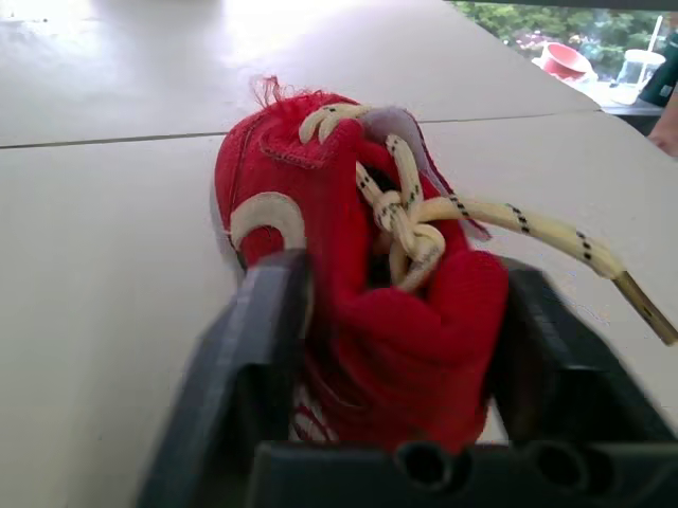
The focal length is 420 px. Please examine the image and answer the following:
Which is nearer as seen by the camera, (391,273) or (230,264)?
(391,273)

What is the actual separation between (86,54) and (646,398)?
0.321 m

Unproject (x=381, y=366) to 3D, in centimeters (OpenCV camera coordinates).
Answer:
(0.7, 2.0, 7.4)

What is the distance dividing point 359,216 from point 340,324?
0.029 m

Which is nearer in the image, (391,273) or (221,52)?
(391,273)

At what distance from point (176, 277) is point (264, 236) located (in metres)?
0.038

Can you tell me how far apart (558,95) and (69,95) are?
31.3 cm

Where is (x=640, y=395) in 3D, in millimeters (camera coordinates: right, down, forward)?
(46, 22, 62)

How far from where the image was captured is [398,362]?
0.072 meters

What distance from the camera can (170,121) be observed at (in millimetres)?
212

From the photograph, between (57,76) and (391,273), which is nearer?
(391,273)

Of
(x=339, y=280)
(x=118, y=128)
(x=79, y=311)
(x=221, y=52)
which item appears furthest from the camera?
(x=221, y=52)

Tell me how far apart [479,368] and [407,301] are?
17mm

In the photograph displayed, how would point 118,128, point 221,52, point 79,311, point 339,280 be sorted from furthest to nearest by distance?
1. point 221,52
2. point 118,128
3. point 79,311
4. point 339,280

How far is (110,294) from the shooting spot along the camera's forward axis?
0.132 metres

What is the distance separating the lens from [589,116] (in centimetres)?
27.7

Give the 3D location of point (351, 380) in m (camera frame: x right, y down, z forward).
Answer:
(0.002, 0.024, 0.079)

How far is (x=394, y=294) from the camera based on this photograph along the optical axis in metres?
0.075

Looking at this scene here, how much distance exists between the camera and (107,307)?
128 mm

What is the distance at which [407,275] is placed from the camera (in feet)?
0.286

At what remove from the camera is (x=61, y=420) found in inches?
3.99

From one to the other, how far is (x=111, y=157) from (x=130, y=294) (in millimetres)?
87

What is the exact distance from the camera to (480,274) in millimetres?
75
